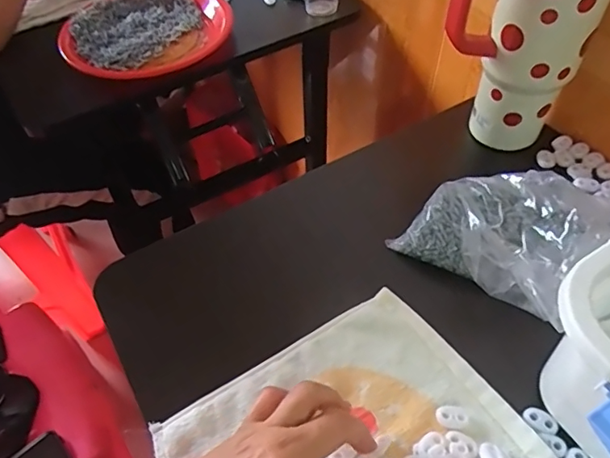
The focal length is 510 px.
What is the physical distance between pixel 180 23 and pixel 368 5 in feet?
0.92

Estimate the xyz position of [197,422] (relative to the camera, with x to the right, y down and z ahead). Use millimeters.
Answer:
(-79, 141, 361)

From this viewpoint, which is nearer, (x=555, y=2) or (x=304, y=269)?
(x=555, y=2)

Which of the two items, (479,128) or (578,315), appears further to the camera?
(479,128)

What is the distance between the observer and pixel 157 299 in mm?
505

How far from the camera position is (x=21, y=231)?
1.02 m

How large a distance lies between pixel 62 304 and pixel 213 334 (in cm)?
78.5

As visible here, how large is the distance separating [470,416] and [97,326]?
1.17m

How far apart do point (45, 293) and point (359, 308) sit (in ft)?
3.17

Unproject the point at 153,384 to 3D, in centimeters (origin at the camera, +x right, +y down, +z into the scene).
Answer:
(-16.5, 16.9, 53.6)

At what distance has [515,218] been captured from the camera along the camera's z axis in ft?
1.44

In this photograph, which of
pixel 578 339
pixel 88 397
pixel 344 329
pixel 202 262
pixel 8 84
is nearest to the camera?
pixel 578 339

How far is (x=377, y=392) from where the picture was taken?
1.239ft

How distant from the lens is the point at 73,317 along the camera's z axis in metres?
1.21

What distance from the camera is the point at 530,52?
454 millimetres

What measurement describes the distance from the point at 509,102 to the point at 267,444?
1.301 feet

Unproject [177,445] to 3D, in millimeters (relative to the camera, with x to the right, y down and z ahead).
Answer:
(-91, 154, 350)

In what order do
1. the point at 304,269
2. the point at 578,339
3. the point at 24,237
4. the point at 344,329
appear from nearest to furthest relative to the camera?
the point at 578,339 < the point at 344,329 < the point at 304,269 < the point at 24,237

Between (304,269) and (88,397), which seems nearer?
(304,269)

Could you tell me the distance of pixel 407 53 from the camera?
77.1cm

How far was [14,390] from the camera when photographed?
0.83 metres

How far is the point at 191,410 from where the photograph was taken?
1.209 ft

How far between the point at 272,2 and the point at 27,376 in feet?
2.54
